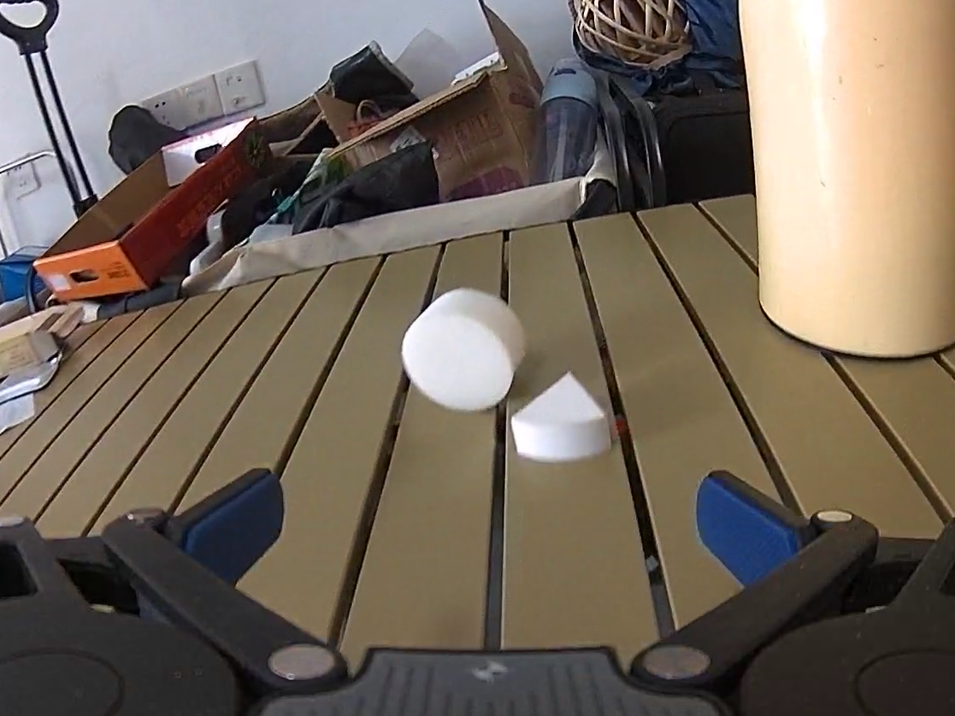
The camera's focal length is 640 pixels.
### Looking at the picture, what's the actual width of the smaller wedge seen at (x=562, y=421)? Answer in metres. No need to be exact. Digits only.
0.04

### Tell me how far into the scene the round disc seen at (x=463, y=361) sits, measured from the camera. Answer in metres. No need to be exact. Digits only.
0.33

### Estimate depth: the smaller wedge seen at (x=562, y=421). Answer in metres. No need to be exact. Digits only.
0.28

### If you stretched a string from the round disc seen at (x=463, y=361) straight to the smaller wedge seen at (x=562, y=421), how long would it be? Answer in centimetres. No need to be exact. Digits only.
7

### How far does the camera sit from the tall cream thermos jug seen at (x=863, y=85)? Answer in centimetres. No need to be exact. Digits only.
24

